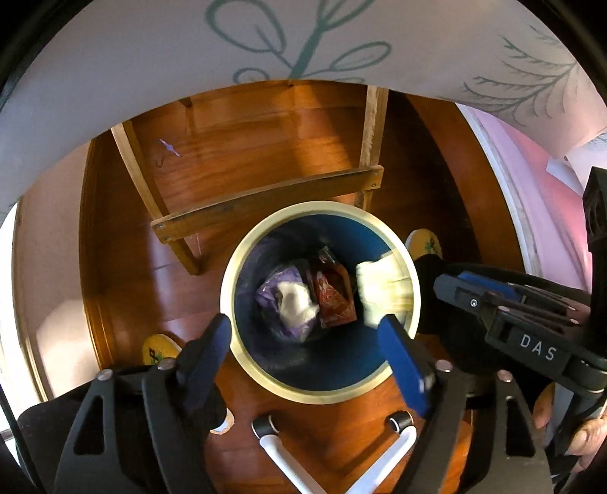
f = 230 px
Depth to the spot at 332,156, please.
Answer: 57.1 centimeters
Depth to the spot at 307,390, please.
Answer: 24.5 centimeters
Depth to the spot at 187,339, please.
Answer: 45.0 centimeters
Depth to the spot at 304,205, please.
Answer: 26.9 centimeters
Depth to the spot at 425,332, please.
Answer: 38.9 centimeters
